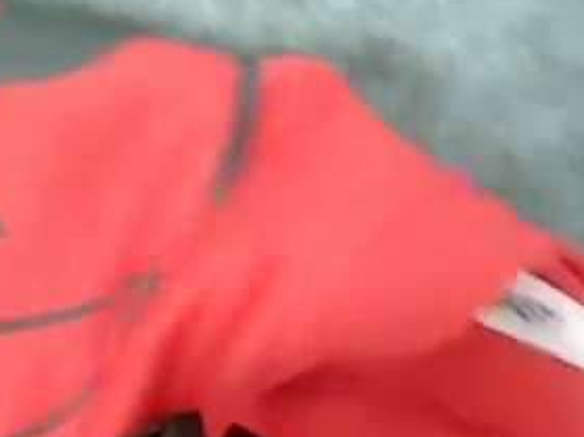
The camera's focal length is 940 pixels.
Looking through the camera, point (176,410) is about 13.8 centimeters away.
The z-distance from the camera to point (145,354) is 13.5 centimeters.
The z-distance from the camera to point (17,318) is 14.4 centimeters.
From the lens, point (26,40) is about 14.6 centimeters away.
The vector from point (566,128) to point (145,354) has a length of 8.0 centimeters.
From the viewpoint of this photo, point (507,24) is 15.9 centimeters away.
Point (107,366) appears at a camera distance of 14.0 centimeters.
